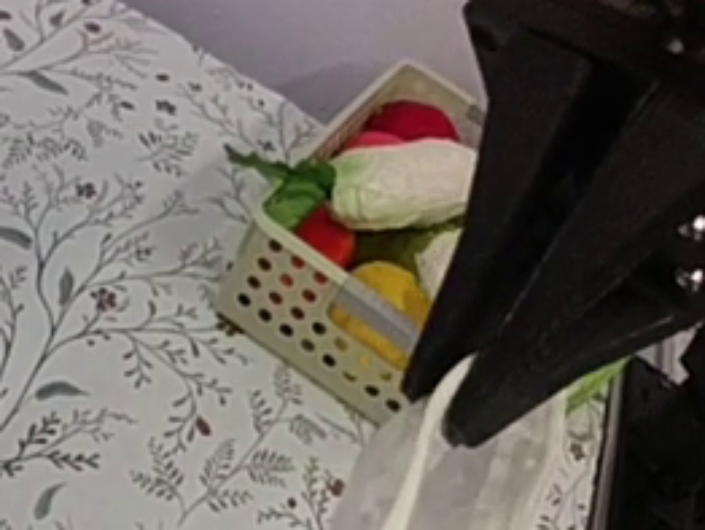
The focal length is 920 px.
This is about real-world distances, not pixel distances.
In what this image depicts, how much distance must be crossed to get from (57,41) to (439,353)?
564 mm

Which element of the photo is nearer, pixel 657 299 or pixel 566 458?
pixel 657 299

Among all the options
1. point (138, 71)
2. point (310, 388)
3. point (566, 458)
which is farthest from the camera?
point (138, 71)

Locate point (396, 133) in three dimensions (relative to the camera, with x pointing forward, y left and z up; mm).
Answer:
(654, -32, 94)

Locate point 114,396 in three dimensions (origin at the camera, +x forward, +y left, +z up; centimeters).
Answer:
(45.1, 12.1, -6.6)

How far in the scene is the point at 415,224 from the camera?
0.550 meters

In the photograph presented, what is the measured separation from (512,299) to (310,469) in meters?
0.318

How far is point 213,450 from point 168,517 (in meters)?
0.051

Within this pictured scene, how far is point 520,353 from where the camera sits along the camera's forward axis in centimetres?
17.5

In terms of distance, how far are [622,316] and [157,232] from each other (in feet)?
1.311

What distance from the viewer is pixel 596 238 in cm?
17.2

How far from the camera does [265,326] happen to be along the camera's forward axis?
20.48 inches

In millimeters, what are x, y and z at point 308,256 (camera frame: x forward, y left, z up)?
(474, 23, 4)

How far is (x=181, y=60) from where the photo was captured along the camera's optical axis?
0.715m

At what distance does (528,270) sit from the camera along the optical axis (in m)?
0.185

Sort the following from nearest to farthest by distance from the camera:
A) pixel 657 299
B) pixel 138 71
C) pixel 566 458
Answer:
pixel 657 299, pixel 566 458, pixel 138 71

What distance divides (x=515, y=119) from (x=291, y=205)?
323mm

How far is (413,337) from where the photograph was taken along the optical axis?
0.468 metres

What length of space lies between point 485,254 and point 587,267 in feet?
0.068

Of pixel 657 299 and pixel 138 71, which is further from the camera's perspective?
pixel 138 71

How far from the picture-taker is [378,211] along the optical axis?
0.520 meters

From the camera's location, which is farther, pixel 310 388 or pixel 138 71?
pixel 138 71

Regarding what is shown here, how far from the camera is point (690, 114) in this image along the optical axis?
16.6cm
